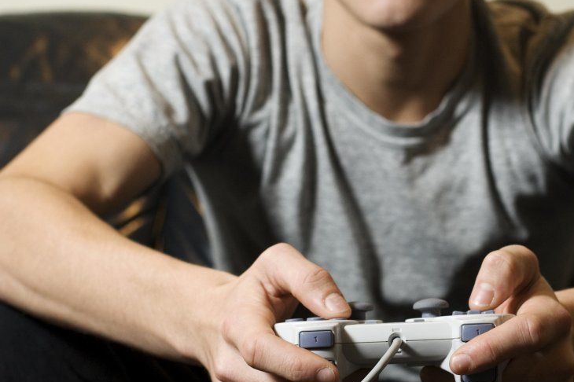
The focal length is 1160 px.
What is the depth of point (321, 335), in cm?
71.5
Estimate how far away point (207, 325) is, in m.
0.82
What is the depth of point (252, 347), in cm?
73.1
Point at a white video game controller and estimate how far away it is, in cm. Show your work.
Location: (378, 337)
Endpoints: (277, 333), (512, 316)
Span in pixels = √((512 − 277)² + (333 − 316)²) = 236 px
Real span ≈ 14.8 cm
Distance = focal length × real span ÷ span in pixels = 1160 × 14.8 ÷ 236 = 72.7 cm
